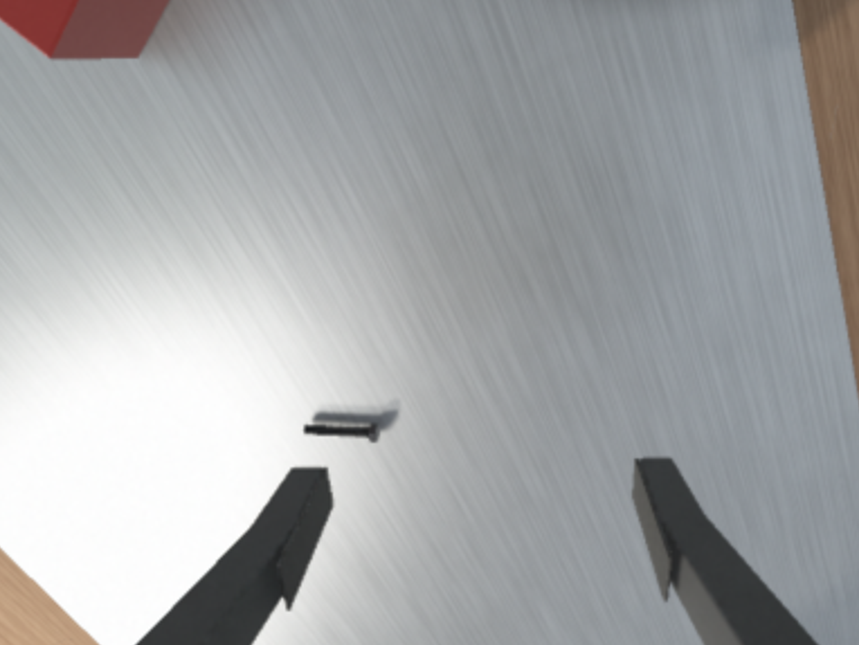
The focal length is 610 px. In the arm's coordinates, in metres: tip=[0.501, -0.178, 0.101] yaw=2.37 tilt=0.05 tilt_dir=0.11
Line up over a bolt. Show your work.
Bolt: pixel (345, 432)
Going straight down, the gripper lands at: (496, 347)
Offset right in the image ≈ -0.067 m
Offset up in the image ≈ -0.037 m
Image right, in the arm's axes = (cos(yaw), sin(yaw)) = (cos(2.37), sin(2.37)) = (-0.717, 0.697)
Image up, in the arm's axes = (-sin(yaw), cos(yaw)) = (-0.697, -0.717)
Move = offset right × image right + offset up × image up = -0.067 × (-0.717, 0.697) + (-0.037) × (-0.697, -0.717) = (0.074, -0.020) m
Target = tip + move = (0.501, -0.178) + (0.074, -0.020) = (0.575, -0.198) m
Distance to move = √(0.074² + (-0.020)²) = 0.077 m
Lined up before moving (within 0.02 m)? 0.077 ≥ 0.02, so no
